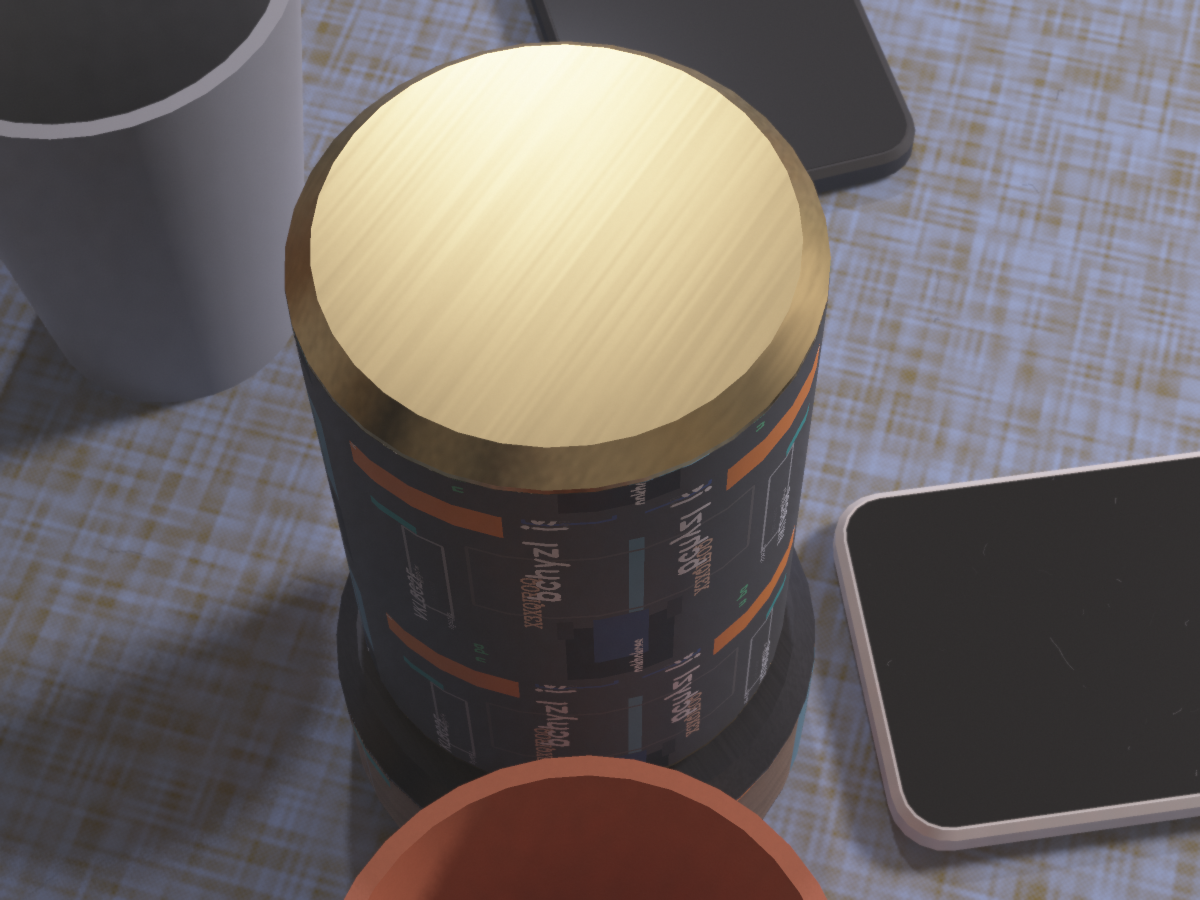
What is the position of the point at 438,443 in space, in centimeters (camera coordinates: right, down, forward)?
(-2.1, -0.1, 28.3)

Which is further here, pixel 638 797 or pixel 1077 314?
pixel 1077 314

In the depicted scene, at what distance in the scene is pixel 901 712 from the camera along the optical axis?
410 millimetres

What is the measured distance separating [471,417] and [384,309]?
0.020m

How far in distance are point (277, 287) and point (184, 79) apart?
49 millimetres

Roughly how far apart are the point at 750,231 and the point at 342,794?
0.162 m

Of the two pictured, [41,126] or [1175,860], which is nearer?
[41,126]

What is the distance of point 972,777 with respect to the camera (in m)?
0.404

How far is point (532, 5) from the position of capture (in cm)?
50.6

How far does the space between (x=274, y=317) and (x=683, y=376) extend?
0.180 metres

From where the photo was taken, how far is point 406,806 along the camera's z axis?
0.386m

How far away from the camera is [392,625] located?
13.51 inches

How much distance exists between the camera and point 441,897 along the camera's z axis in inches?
12.81

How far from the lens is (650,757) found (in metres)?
0.365

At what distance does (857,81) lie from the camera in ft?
1.592

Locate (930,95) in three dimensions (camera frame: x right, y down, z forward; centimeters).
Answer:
(7.3, -7.9, 49.3)

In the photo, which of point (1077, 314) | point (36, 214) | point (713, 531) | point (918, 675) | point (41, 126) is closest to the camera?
point (713, 531)

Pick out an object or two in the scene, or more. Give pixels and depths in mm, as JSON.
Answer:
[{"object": "can", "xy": [563, 394], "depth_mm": 285}]
